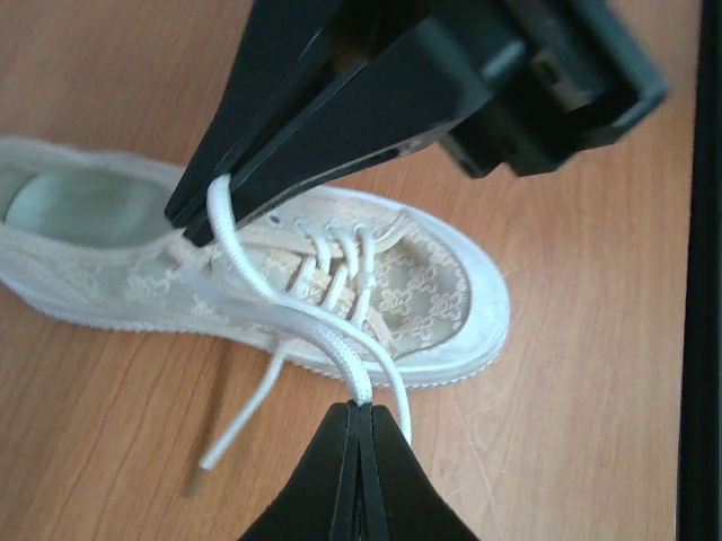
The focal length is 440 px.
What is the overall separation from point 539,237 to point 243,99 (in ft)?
0.794

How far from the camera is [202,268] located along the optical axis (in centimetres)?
17.5

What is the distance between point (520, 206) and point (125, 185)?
23.3cm

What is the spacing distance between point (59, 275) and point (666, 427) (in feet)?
1.125

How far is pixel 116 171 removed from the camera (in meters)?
0.174

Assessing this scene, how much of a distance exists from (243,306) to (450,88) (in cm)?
11.6

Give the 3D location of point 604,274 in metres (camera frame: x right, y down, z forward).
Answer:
(0.166, 0.001, 0.294)

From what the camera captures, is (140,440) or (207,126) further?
(207,126)

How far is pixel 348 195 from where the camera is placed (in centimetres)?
21.6

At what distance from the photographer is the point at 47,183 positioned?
187 mm

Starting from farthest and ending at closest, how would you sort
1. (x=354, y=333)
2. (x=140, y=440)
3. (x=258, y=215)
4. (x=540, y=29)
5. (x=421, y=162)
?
(x=421, y=162) → (x=140, y=440) → (x=354, y=333) → (x=258, y=215) → (x=540, y=29)

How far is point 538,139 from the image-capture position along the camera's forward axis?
0.371 ft

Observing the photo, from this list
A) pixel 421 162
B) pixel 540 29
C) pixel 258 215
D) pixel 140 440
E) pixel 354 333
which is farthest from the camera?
pixel 421 162

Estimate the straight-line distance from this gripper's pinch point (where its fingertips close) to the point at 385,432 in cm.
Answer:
2.0

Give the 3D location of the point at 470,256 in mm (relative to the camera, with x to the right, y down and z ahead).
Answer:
(57, -8, 219)

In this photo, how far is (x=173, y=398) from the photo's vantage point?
0.222 meters

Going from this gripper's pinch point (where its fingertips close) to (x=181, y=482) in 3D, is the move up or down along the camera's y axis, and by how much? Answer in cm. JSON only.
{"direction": "down", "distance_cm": 6.8}

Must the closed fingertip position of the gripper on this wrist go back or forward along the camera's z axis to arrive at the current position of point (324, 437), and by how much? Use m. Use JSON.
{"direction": "back", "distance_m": 0.021}

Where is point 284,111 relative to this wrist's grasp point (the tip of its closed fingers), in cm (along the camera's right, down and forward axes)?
(-1.8, -7.3, 0.9)

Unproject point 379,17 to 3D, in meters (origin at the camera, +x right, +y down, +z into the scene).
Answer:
(0.006, -0.063, 0.109)

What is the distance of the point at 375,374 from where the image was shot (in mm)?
208

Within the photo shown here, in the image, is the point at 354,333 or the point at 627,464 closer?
the point at 354,333

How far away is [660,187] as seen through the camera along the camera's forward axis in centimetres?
32.3

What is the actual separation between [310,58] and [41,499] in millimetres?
228

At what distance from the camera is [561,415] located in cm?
26.4

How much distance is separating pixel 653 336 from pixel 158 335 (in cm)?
30.7

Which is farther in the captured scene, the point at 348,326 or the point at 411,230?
the point at 411,230
